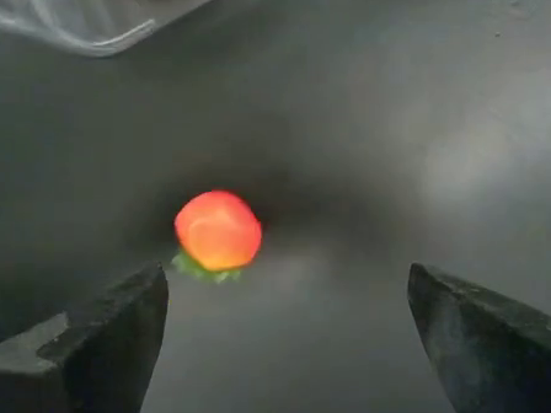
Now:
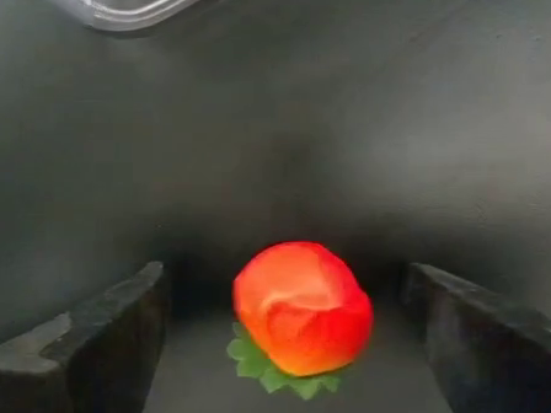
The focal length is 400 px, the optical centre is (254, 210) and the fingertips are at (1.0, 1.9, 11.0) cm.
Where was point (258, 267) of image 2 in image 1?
[189, 206]
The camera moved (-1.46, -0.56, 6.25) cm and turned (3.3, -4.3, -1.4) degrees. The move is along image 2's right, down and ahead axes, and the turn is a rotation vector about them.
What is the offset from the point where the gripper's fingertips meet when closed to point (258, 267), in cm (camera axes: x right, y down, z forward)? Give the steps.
Match in image 1: (189, 206)
Lens distortion: small
With the camera's turn undone = (189, 206) rotated by (-3.3, 4.3, 1.4) degrees = (219, 228)
Disparity in x = 219 - 258 = -39 px
Pixels from centre = 219 - 254 = -35 px
Depth = (focal length * move right - pixels from centre * move ahead) / disparity = (400 * (-1.46) - (-35) * 6.25) / (-39) = (-584 - (-218.75)) / (-39) = -365.25 / (-39) = 9.4 cm
Right of the camera = (x - centre x) * depth / focal length = (258 - 254) * 9.4 / 400 = 0.1 cm
Down from the camera = (y - centre y) * depth / focal length = (267 - 210) * 9.4 / 400 = 1.3 cm
From the fingertips = (right, down, depth) - fingertips = (0.1, 1.3, 9.4) - (1.0, 1.9, 11.0) = (-0.9, -0.6, -1.6) cm
Would closing now pinch that exact spot? maybe
